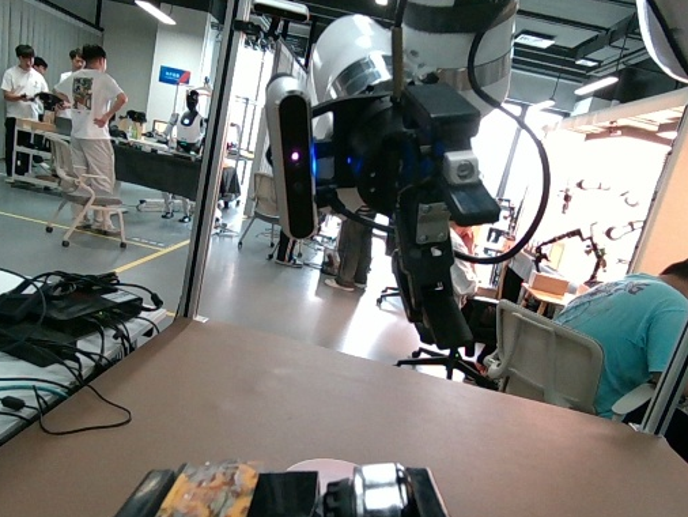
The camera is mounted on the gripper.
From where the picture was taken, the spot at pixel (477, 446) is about 1008 mm away.
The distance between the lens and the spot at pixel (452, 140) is 327 mm.
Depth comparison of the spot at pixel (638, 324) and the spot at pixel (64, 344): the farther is the spot at pixel (638, 324).
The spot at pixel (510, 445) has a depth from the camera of 1048 mm.
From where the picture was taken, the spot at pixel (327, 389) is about 1111 mm away.
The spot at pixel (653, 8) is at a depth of 448 mm.
